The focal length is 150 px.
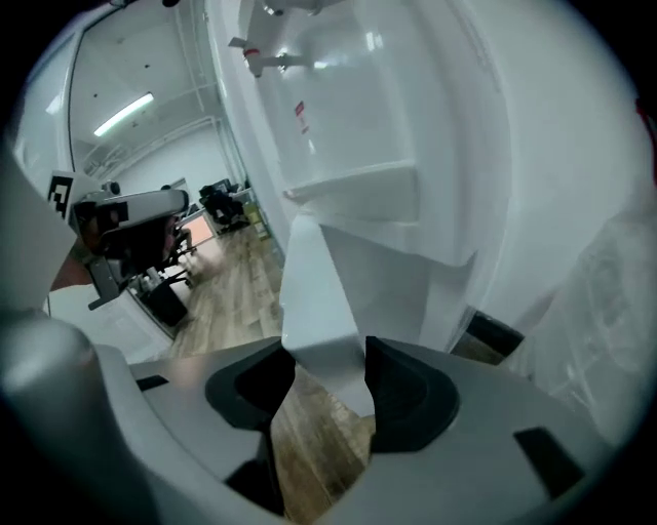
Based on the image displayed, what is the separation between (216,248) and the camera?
7.385 ft

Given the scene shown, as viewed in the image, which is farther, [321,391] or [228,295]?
[228,295]

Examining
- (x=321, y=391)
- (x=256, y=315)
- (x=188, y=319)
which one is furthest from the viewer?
(x=188, y=319)

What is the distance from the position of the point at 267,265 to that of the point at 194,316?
2.089ft

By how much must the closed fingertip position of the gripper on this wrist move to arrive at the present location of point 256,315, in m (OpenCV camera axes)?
(-0.346, 0.212, 0.584)

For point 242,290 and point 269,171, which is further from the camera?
point 242,290

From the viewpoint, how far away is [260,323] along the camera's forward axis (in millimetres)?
637

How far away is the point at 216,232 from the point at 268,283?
3551 mm

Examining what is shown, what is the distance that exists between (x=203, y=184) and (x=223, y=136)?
4.148 ft

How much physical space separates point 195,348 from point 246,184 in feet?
12.112

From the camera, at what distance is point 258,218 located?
5.458 ft

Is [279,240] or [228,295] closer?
[279,240]

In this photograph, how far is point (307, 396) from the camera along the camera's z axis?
371 mm

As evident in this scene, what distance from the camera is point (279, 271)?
99.2 cm

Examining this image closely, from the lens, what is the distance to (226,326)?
0.673 m

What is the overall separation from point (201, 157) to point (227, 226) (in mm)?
1910

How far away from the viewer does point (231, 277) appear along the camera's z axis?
1.148m

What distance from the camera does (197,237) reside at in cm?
328.8

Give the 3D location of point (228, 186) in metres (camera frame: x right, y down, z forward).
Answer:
(-2.438, -1.820, 3.172)

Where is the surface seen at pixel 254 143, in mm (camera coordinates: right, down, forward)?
(-324, -513, 539)

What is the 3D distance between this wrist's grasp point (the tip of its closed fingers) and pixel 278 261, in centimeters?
108.1

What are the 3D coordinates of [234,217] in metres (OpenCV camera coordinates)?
(-2.133, -0.975, 3.135)

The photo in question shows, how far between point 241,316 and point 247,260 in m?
0.746

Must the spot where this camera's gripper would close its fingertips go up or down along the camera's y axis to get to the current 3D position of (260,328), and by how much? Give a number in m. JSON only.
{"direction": "down", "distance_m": 0.243}

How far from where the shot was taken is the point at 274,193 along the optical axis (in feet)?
2.181

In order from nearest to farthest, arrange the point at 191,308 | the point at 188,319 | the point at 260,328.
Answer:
the point at 260,328, the point at 188,319, the point at 191,308
